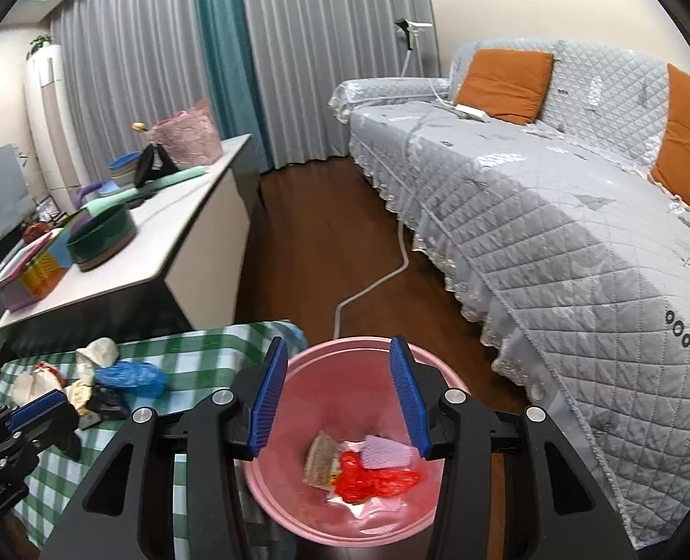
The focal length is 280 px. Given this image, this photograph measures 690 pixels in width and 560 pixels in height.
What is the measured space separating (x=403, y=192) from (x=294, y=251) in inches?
18.39

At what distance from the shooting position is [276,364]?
0.10 meters

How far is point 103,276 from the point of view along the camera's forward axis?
0.974 ft

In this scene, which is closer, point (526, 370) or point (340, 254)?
point (526, 370)

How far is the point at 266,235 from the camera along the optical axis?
118.6cm

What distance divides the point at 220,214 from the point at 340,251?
1.700ft

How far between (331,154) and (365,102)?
734 millimetres

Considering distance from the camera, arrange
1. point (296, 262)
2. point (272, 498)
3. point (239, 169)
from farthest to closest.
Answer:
point (296, 262) > point (239, 169) > point (272, 498)

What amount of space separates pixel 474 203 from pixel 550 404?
1.282 feet

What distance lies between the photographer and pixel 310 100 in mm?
1699

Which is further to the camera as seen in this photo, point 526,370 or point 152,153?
point 152,153

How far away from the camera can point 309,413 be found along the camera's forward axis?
0.37 metres

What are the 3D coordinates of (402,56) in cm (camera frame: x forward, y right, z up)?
(155.3, 43.3, 163.6)

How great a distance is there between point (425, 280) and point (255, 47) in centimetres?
187.0

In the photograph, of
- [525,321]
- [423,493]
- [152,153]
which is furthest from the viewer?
[152,153]

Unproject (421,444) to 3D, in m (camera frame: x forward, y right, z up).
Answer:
(0.066, 0.021, -0.045)

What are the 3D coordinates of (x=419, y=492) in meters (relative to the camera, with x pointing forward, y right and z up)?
(0.353, 0.124, -0.347)

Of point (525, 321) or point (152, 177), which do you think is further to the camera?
point (152, 177)

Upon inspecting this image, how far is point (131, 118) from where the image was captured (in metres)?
1.39

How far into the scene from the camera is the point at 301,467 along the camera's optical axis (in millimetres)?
352

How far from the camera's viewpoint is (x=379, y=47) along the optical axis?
1528mm

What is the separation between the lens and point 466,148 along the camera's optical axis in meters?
0.52

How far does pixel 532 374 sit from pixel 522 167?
368 millimetres
